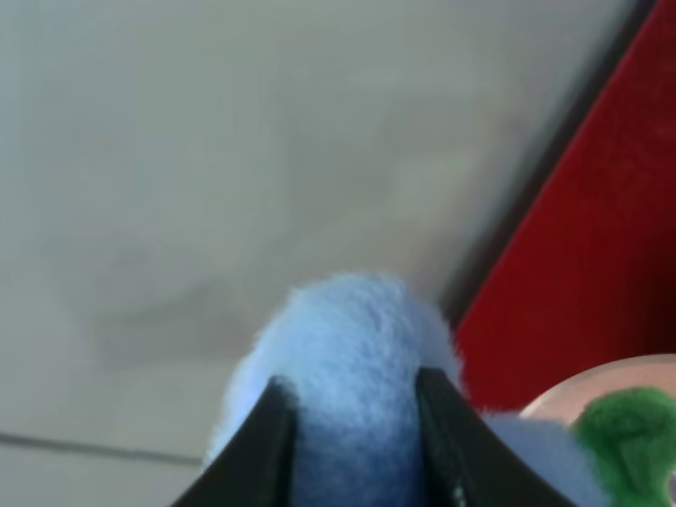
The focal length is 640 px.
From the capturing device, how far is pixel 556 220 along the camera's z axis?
36.4 centimetres

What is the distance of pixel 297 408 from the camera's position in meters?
0.105

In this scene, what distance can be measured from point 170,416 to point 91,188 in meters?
0.145

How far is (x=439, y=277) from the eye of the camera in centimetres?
39.3

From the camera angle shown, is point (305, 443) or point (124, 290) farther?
point (124, 290)

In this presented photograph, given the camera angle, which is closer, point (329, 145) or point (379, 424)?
point (379, 424)

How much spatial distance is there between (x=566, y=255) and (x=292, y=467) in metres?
0.286

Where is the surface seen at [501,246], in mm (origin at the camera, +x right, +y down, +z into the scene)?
(93, -5, 378)

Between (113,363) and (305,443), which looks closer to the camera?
(305,443)

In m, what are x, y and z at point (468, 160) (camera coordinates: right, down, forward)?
(0.074, -0.057, 0.382)

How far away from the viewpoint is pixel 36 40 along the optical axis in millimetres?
323

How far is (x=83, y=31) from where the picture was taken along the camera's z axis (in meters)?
0.325

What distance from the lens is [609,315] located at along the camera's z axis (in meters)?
0.327

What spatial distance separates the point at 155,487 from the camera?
1.330ft

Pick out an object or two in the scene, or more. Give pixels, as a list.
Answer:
- plush toy (349, 316)

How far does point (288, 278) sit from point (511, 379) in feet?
0.452

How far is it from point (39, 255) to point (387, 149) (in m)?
0.202

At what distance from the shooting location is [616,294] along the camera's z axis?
12.98 inches
